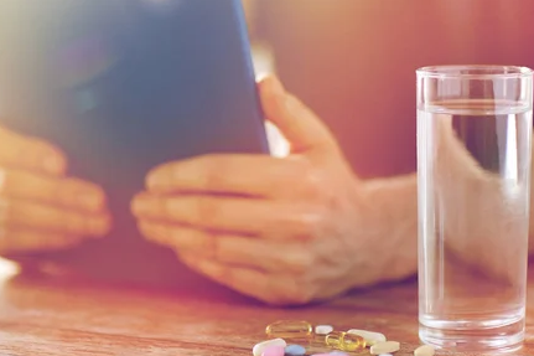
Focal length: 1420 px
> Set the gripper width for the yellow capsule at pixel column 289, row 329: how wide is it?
1.0 centimeters
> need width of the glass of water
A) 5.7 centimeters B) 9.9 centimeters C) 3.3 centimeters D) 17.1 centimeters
A)
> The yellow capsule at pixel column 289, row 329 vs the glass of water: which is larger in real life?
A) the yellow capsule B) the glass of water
B)
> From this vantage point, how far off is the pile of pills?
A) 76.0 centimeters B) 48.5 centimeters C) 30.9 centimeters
A)
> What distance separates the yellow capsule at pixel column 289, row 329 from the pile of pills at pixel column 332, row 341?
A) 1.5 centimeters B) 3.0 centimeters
B)
